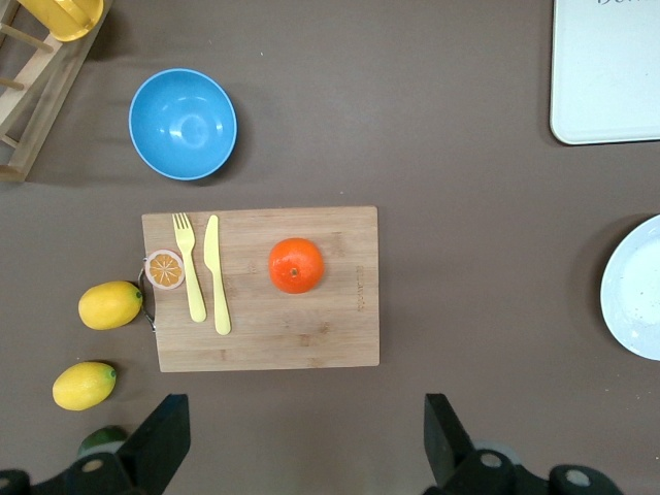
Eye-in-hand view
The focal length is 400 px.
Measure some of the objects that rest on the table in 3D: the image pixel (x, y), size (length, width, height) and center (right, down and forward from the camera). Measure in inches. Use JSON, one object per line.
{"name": "yellow lemon", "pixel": [109, 304], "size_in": [2.9, 2.4, 2.2], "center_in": [-11.8, 3.0, 22.1]}
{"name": "blue bowl", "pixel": [184, 125], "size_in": [5.2, 5.0, 1.9], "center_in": [-7.4, -6.2, 20.8]}
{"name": "yellow lemon", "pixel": [83, 386], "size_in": [3.0, 2.4, 2.1], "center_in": [-13.8, 7.6, 22.8]}

